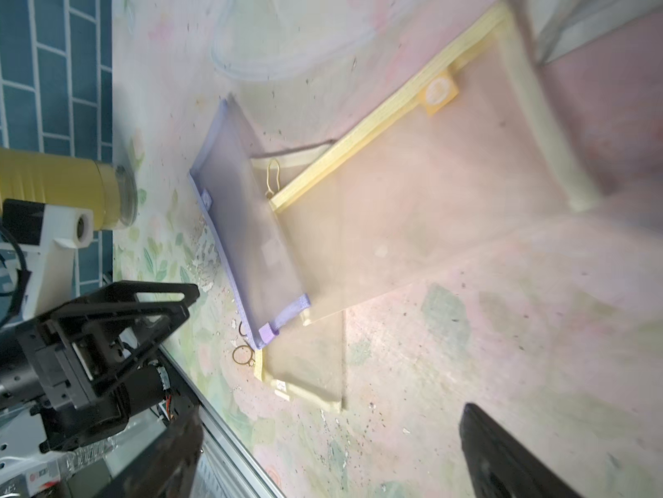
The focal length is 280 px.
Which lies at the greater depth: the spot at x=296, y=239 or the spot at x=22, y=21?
the spot at x=22, y=21
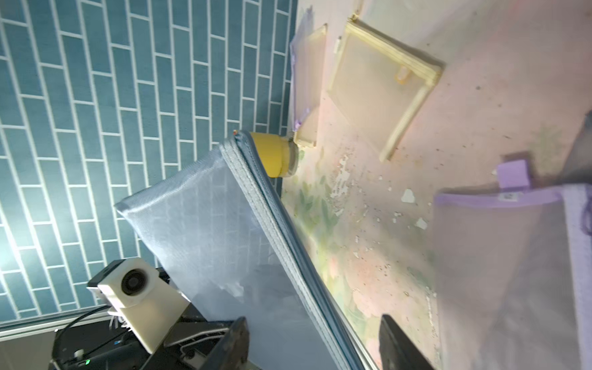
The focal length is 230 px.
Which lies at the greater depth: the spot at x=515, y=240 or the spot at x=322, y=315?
the spot at x=515, y=240
